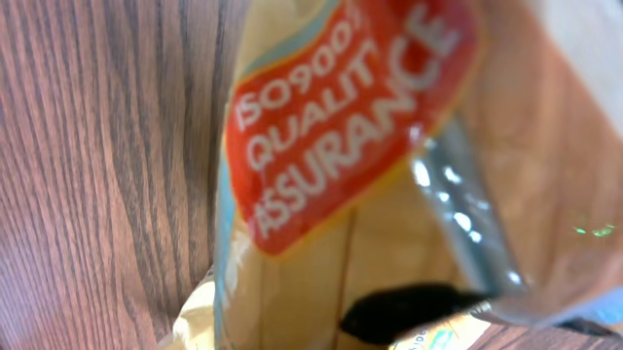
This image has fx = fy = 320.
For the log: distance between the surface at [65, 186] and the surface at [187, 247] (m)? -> 0.054 m
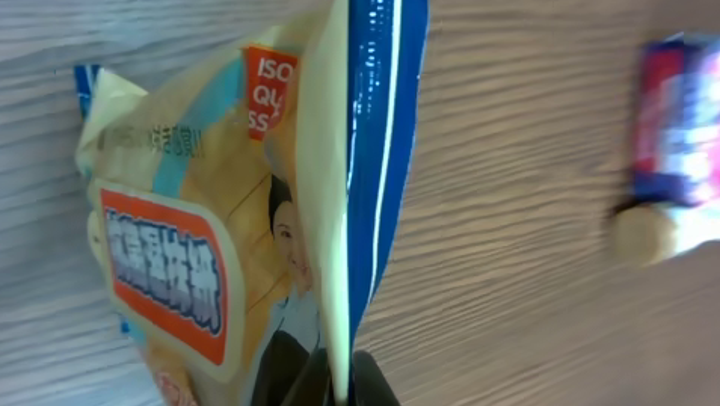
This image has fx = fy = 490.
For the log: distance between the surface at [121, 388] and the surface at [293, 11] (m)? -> 0.225 m
